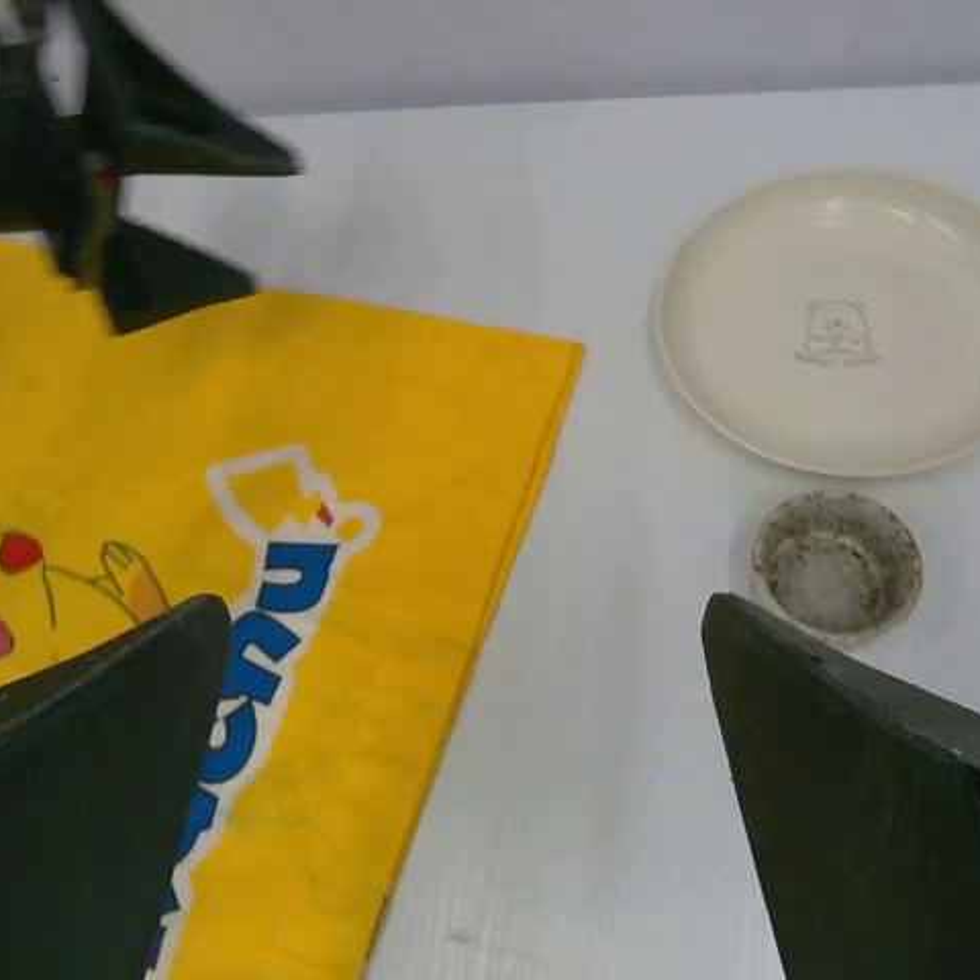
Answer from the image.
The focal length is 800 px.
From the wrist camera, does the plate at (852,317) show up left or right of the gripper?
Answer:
The plate at (852,317)? right.
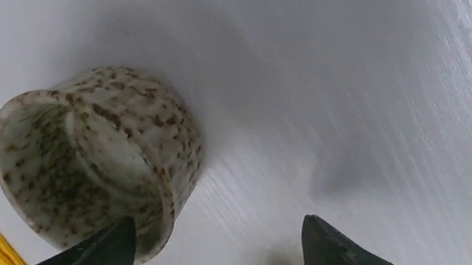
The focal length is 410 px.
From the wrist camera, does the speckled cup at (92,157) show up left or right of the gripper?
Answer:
The speckled cup at (92,157)? left.
